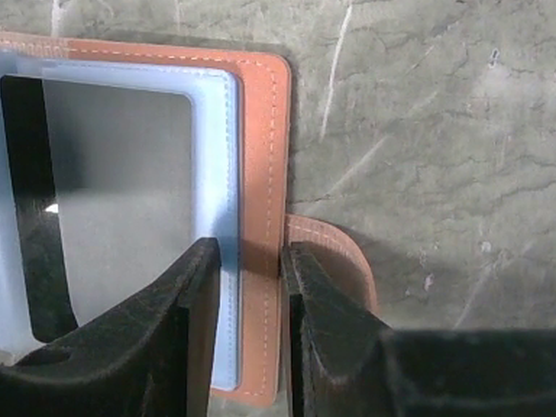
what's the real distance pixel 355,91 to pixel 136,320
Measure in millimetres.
roughly 73 mm
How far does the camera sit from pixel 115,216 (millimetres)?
roughly 159 mm
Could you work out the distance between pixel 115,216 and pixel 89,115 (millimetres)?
roughly 29 mm
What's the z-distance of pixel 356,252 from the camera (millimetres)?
roughly 147 mm
